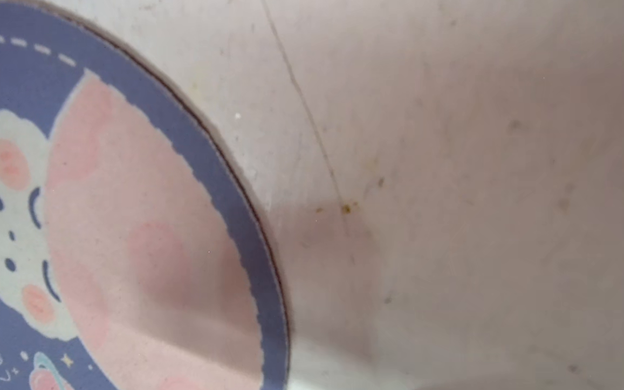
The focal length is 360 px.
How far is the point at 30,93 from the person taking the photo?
0.306ft

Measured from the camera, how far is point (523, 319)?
0.09 meters

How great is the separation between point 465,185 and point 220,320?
0.235 feet

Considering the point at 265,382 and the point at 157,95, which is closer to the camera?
the point at 157,95

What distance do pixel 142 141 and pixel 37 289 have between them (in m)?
0.08

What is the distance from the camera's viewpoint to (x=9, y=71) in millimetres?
92

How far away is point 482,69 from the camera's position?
0.07 meters

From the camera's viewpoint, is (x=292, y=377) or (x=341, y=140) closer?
(x=341, y=140)

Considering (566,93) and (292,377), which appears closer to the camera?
(566,93)

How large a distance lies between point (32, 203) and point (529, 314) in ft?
0.46

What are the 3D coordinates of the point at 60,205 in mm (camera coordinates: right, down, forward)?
(-80, 3, 103)

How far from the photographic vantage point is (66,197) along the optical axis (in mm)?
102

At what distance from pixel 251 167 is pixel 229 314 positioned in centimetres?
4.2

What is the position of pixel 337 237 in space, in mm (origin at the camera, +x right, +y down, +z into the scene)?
(5, 10, 89)

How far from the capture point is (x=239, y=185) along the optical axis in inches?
3.54

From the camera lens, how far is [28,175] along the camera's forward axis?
102mm

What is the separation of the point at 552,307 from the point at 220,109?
0.08m

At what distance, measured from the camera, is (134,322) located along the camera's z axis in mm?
111

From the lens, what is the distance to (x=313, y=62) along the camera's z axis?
0.260 feet

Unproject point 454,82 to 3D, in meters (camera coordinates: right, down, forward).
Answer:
(0.026, -0.019, 0.076)

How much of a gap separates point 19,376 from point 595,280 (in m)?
0.20
